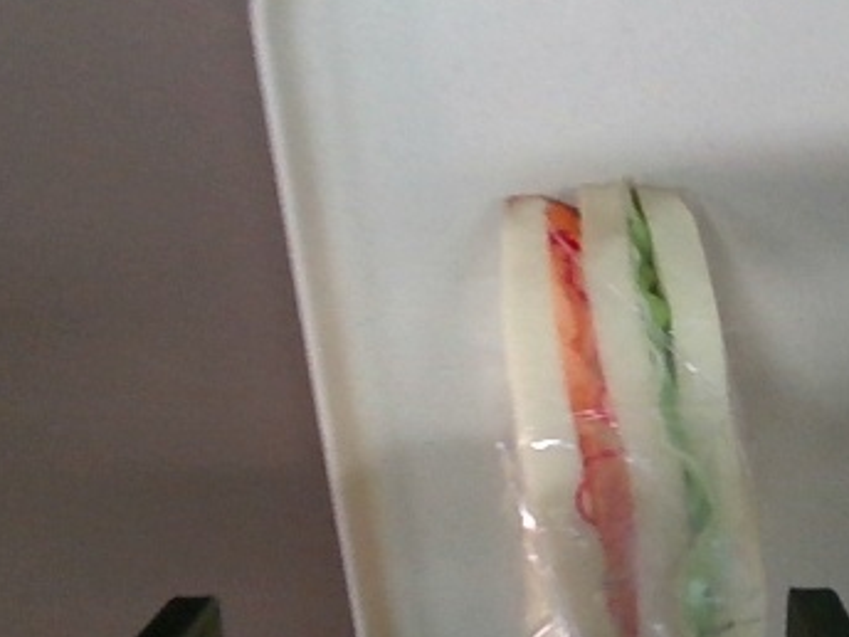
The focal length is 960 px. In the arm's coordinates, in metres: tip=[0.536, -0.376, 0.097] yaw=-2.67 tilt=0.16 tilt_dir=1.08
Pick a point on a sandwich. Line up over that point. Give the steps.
Sandwich: at (637, 514)
Going straight down, the gripper lands at: (523, 493)
Offset right in the image ≈ 0.022 m
Offset up in the image ≈ -0.001 m
Image right, in the arm's axes = (cos(yaw), sin(yaw)) = (cos(-2.67), sin(-2.67)) = (-0.891, -0.454)
Image up, in the arm's axes = (-sin(yaw), cos(yaw)) = (0.454, -0.891)
Move = offset right · image right + offset up · image up = 0.022 · (-0.891, -0.454) + (-0.001) · (0.454, -0.891) = (-0.020, -0.009) m
New position = tip + move = (0.536, -0.376) + (-0.020, -0.009) = (0.516, -0.385) m
Length of the move = √((-0.020)² + (-0.009)²) = 0.022 m
Already lined up (within 0.02 m)? 0.022 ≥ 0.02, so no
